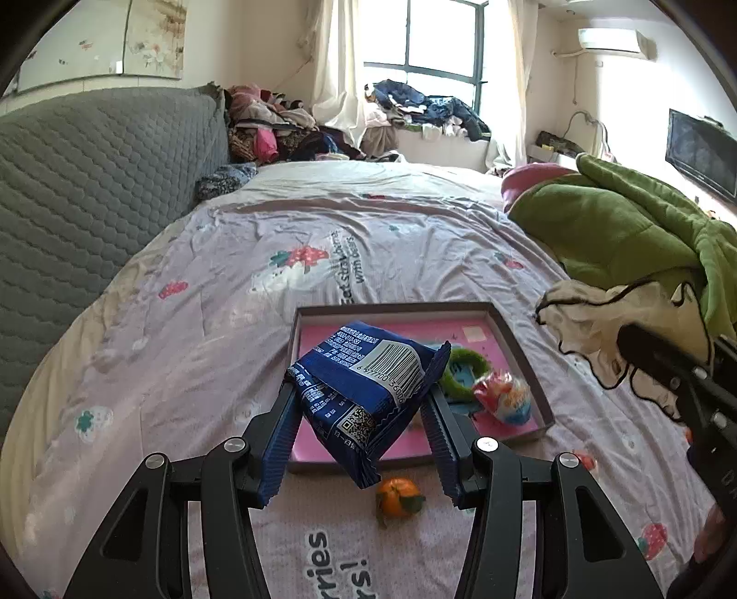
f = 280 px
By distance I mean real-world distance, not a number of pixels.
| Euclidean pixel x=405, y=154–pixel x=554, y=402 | 2.633 meters |
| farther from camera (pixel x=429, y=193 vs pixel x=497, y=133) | Pixel x=497, y=133 |
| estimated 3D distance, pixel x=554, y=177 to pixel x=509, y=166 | 2.066 meters |
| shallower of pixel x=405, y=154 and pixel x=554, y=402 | Pixel x=554, y=402 |
